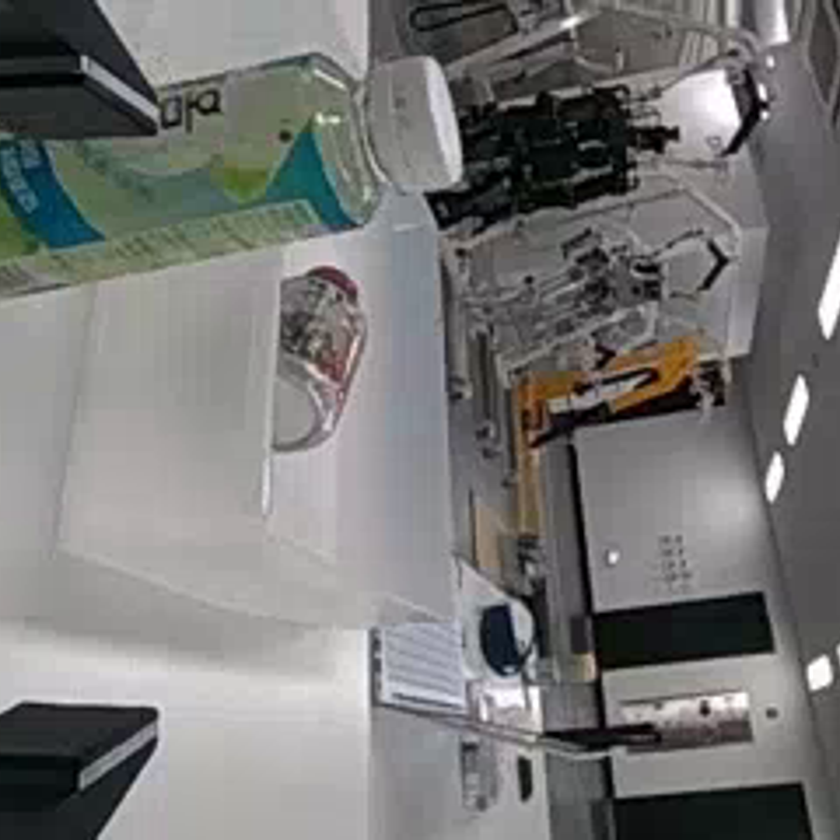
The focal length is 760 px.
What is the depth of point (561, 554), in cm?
814.1
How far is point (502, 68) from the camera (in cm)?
355.1
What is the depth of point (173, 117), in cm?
21.8
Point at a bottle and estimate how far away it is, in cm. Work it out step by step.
Location: (285, 148)
Edges: (161, 113), (192, 261)
Span in the image = sqrt((192 - 161)^2 + (261 - 113)^2) = 151 px
Real span ≈ 4.3 cm
Depth = focal length * real span / span in the image = 760 * 4.3 / 151 = 21.6 cm
